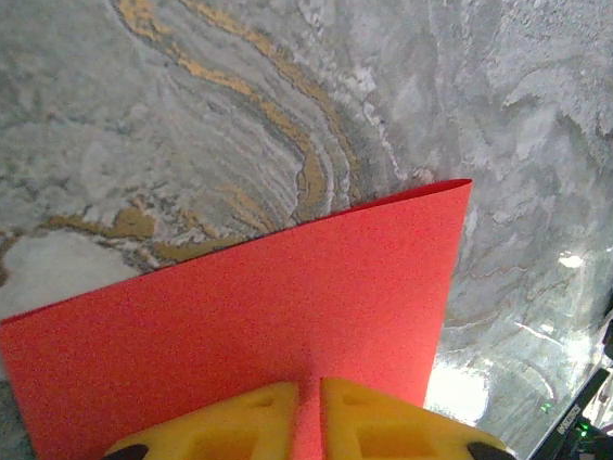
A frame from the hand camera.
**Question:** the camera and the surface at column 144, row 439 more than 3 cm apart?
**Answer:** Yes

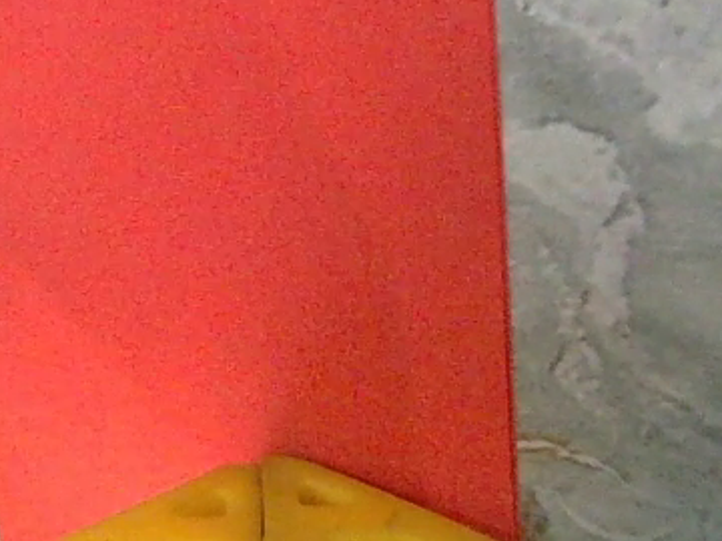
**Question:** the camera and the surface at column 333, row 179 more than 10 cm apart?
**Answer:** No

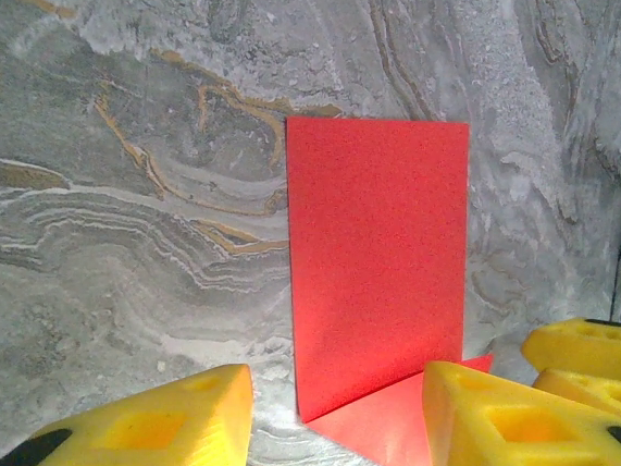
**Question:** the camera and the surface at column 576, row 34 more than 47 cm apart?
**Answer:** No

